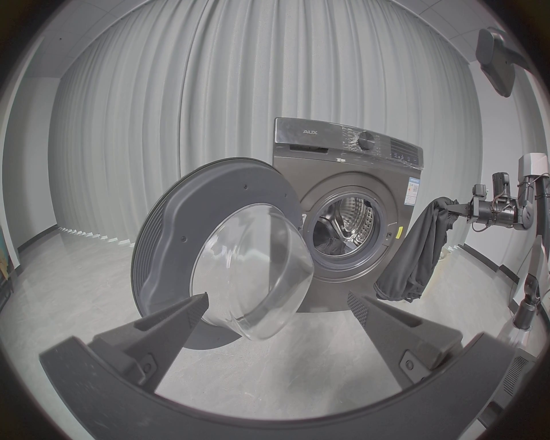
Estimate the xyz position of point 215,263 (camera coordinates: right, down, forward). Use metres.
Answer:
(-0.091, 0.067, 0.214)

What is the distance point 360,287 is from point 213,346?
25.56 inches

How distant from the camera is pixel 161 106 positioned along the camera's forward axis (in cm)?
73.2

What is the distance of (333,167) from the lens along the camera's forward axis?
1.448ft

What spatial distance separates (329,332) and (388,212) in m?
0.597

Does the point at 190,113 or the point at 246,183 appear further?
the point at 190,113

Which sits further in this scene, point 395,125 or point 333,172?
point 395,125

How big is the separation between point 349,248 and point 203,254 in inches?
29.88

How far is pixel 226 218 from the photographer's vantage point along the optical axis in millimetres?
234

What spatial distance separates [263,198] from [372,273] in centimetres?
62.4

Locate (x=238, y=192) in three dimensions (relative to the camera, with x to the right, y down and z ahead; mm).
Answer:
(-60, -45, 238)

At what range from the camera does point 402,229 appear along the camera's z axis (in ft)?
1.668

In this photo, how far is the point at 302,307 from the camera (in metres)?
0.658

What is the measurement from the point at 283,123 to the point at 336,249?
0.595 m

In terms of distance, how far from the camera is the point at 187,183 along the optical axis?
0.606 ft

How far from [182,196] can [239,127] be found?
2.897 feet

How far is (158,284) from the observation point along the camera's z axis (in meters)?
0.161

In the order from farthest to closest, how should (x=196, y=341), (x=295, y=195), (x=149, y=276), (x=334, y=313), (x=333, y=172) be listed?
(x=334, y=313)
(x=333, y=172)
(x=295, y=195)
(x=196, y=341)
(x=149, y=276)

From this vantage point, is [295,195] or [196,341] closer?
[196,341]

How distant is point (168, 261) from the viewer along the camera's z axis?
168mm

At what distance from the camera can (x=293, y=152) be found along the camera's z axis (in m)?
0.433

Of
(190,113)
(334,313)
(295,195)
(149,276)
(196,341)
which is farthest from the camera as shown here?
(190,113)

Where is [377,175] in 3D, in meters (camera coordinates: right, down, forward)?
(0.358, -0.152, 0.442)
